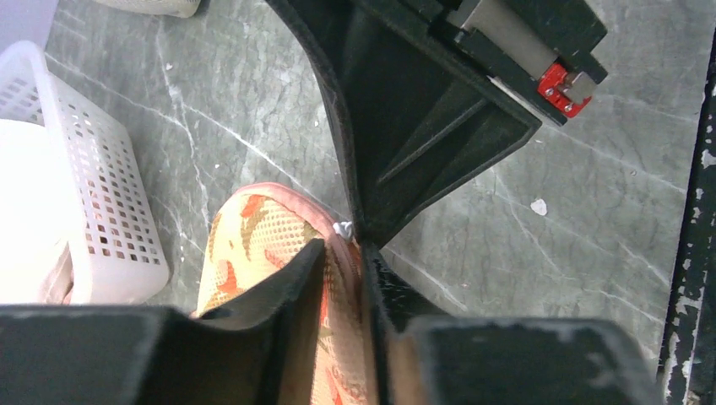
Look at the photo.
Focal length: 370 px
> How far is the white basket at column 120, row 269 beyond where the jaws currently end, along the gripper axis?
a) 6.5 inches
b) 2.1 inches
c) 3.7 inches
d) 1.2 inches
b) 2.1 inches
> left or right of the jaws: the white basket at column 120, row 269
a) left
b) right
a) left
